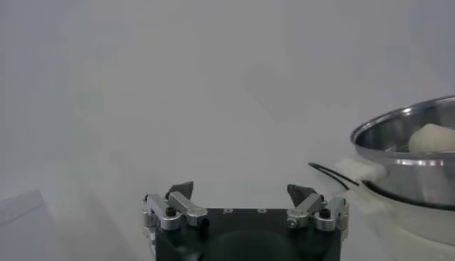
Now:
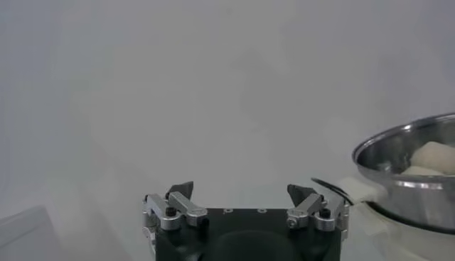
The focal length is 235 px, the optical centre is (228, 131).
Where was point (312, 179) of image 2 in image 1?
[309, 163]
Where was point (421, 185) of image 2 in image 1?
[419, 162]
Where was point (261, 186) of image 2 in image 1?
[260, 171]
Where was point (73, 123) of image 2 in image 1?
[70, 106]
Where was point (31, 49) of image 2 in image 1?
[24, 30]
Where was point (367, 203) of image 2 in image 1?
[364, 182]
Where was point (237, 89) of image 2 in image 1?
[236, 72]
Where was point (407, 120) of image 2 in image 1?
[405, 105]
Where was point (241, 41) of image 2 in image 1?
[240, 23]
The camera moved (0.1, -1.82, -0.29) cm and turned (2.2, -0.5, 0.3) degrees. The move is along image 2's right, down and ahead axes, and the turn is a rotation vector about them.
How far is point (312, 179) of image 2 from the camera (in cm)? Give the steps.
Same point in image 1: (309, 163)
Lens distortion: small
Without the rotation = (309, 163) rotated by (-2.2, 0.5, -0.3) degrees = (312, 172)
Shift in y = 172 − 179 = -7 px, too small to triangulate
Depth by eye ≈ 64.4 cm
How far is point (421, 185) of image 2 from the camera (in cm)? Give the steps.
Same point in image 1: (419, 162)
Lens distortion: small
Without the rotation = (419, 162) rotated by (-2.2, 0.5, -0.3) degrees = (424, 170)
Shift in y = 170 − 185 = -15 px
Pixels from centre = 170 − 131 = 39 px
Depth = (focal length × move down − pixels from centre × move ahead) / shift = (235 × (-1.82) − 39 × (-0.29)) / (-15) = (-427.7 − (-11.31)) / (-15) = -416.39 / (-15) = 27.8 cm
